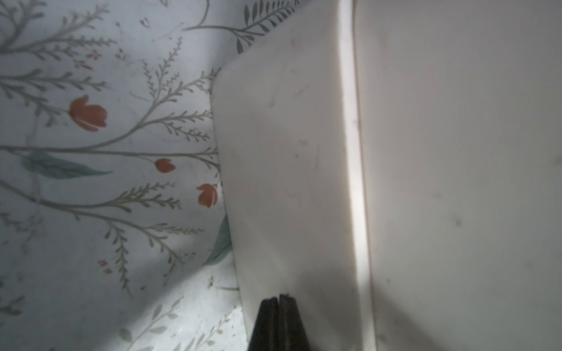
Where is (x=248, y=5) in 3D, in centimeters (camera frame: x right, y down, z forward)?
(-1.9, -9.3, 13.3)

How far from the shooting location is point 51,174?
2.96 inches

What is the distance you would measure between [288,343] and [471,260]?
54 millimetres

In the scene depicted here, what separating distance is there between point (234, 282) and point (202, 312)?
0.021m

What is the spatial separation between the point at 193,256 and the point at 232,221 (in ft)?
0.081

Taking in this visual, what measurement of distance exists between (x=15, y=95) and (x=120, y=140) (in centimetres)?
3.0

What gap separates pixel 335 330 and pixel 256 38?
14.6 centimetres

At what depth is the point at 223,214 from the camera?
0.392 feet

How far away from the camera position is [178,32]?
0.105m

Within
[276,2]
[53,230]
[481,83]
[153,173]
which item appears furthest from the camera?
[276,2]

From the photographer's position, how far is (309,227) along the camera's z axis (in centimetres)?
8.0

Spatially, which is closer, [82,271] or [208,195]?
[82,271]

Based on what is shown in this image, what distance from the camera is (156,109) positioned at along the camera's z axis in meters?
0.098

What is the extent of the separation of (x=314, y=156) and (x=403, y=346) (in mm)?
62

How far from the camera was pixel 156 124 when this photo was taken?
0.322ft

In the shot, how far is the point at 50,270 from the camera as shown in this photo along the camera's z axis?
0.074m

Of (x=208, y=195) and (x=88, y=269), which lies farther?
(x=208, y=195)

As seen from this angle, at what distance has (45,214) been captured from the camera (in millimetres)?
74

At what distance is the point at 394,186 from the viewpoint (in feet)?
0.204

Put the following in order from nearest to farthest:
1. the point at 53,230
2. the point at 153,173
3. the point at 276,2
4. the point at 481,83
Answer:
the point at 481,83, the point at 53,230, the point at 153,173, the point at 276,2

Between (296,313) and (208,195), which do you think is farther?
(208,195)

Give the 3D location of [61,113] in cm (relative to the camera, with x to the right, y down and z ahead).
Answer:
(-7.7, -2.0, 7.7)

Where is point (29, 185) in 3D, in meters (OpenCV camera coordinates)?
(-0.083, 0.003, 0.071)
